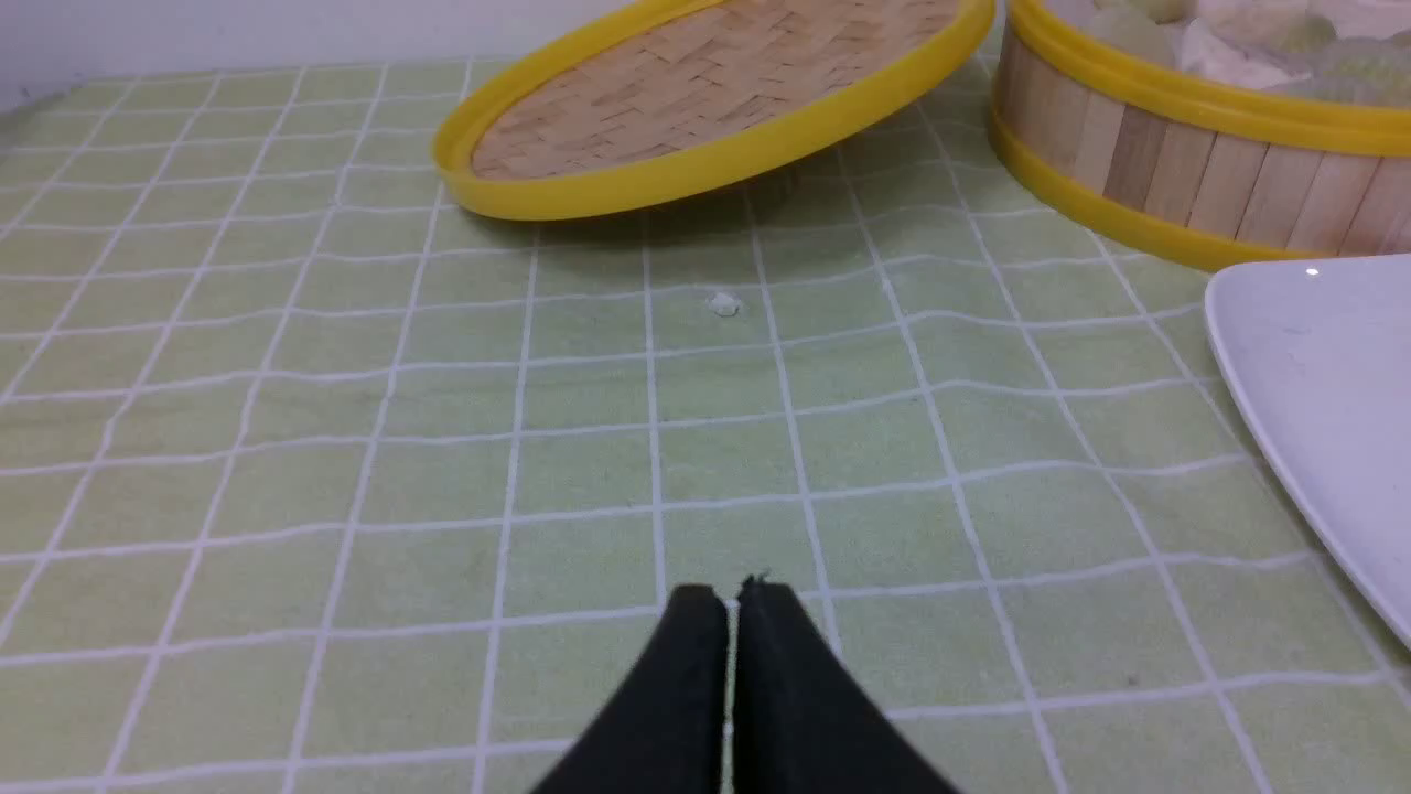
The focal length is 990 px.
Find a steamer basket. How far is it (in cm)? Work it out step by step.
Location: (1191, 178)
Opposite edges: (1166, 257), (1223, 84)
Span in the image = sqrt((1223 - 1166)^2 + (257 - 84)^2) = 182 px
Real span: about 6.9 cm
Distance from the camera = focal length * real span / span in the image = 990 * 6.9 / 182 = 37.5 cm
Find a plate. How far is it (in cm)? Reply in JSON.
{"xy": [1312, 376], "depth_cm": 33.9}
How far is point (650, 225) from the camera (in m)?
0.44
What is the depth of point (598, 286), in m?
0.41
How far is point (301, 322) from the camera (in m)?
0.40
